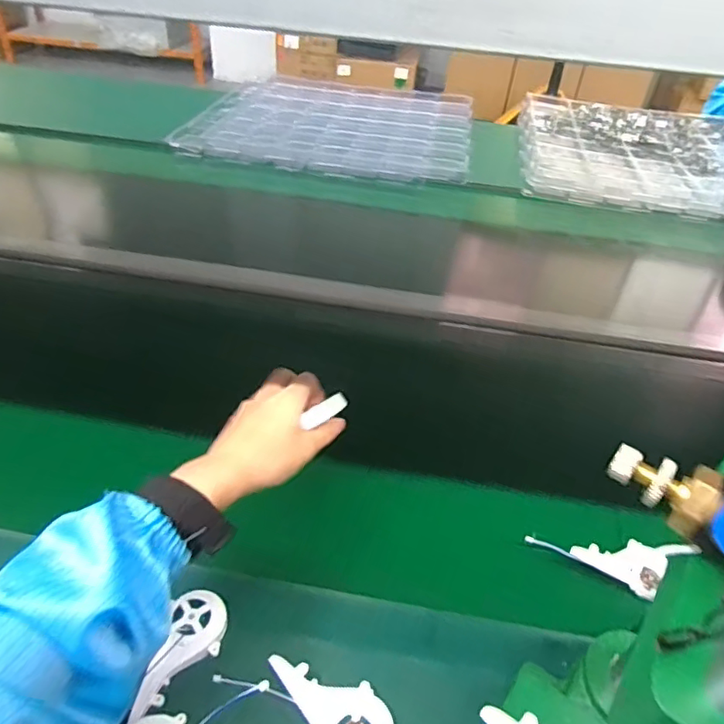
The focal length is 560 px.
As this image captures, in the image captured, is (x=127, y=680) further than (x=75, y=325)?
No

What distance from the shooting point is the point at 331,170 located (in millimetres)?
1057

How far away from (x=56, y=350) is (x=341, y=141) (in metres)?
0.716

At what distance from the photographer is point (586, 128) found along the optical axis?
1.230 metres

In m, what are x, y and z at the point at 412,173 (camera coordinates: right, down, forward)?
(0.094, -0.350, 1.037)

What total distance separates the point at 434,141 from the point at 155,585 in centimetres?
103.2

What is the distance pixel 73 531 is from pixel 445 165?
926 millimetres

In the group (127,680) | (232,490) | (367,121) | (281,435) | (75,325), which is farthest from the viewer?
(367,121)

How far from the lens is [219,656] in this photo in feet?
1.352

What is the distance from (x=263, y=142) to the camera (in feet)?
3.566

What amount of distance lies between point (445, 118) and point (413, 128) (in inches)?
3.78

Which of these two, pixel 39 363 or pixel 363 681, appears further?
pixel 39 363

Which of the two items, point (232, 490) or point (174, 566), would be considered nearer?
point (174, 566)

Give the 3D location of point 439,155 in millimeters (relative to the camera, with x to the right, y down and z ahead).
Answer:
(150, -398, 1075)

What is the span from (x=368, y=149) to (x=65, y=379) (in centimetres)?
74.5

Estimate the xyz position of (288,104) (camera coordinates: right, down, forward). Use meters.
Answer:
(-0.161, -0.568, 1.229)

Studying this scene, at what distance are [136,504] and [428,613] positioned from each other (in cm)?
24.1

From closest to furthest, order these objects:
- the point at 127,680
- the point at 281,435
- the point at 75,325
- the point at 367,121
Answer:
the point at 127,680 < the point at 281,435 < the point at 75,325 < the point at 367,121

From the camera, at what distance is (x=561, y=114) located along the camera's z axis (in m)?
1.255

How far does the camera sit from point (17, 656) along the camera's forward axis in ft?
0.850

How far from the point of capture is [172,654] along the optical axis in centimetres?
40.1

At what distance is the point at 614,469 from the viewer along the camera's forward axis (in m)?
0.166

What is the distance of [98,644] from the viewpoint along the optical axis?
0.292m
